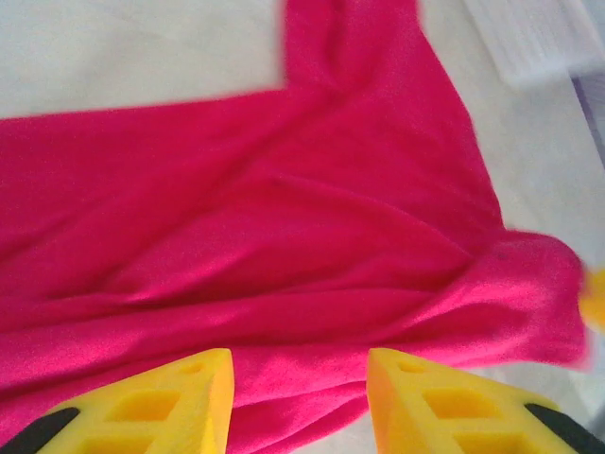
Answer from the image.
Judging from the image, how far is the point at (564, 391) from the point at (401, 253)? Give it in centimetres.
About 27.3 cm
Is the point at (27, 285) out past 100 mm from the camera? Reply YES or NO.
YES
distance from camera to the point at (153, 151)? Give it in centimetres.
About 21.9 cm
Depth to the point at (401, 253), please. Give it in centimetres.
About 26.4 cm
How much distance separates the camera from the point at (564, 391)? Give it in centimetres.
About 37.7 cm
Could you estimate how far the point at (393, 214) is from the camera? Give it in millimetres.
About 271 mm
